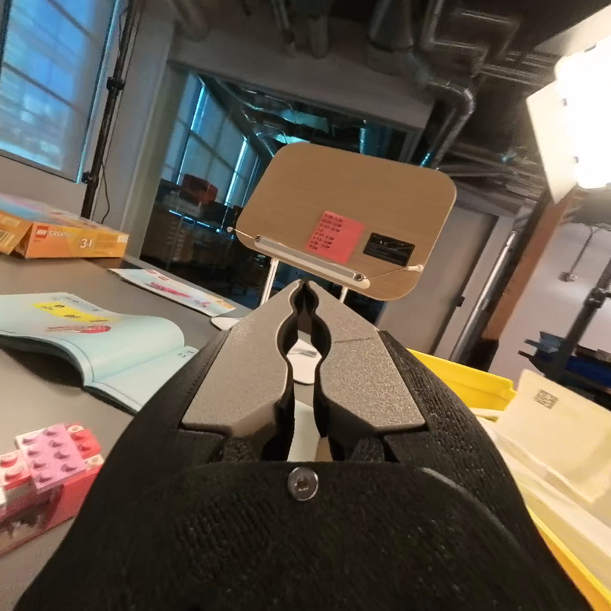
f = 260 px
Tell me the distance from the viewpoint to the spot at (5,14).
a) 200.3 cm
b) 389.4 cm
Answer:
a)
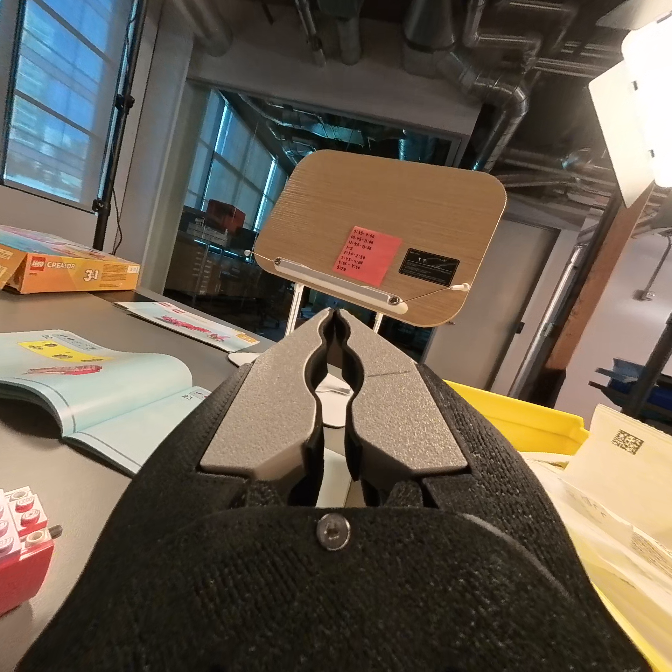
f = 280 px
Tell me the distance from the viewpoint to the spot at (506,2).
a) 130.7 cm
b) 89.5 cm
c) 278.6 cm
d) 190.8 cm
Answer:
d)
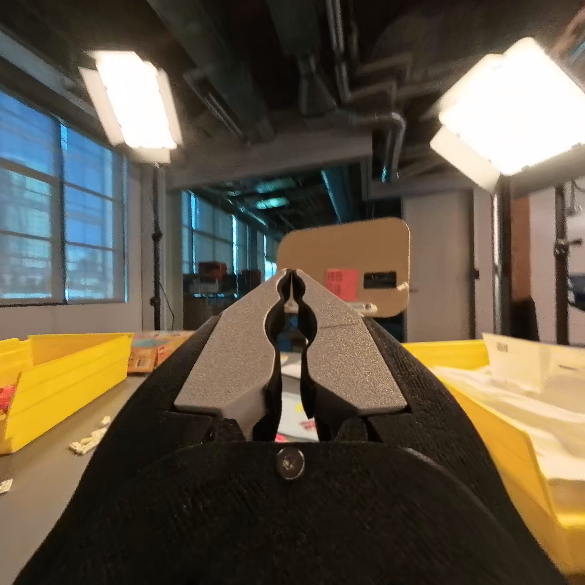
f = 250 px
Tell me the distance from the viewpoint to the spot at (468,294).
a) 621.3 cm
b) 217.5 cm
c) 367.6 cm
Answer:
c)
